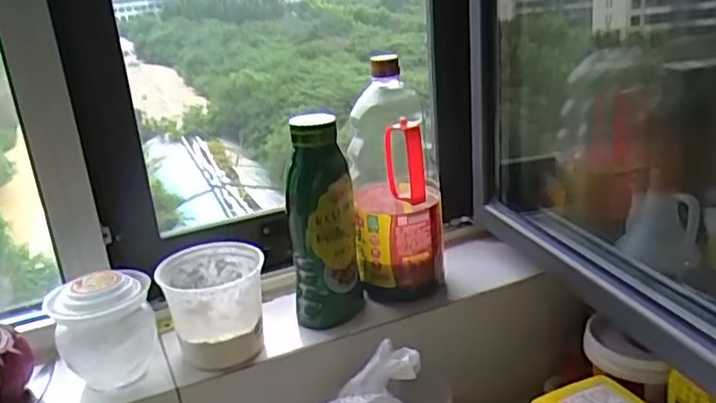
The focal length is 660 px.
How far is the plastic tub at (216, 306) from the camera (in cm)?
74.2
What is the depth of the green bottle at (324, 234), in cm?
77.3
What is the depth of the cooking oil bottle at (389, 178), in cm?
82.0
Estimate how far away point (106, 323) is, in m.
0.667
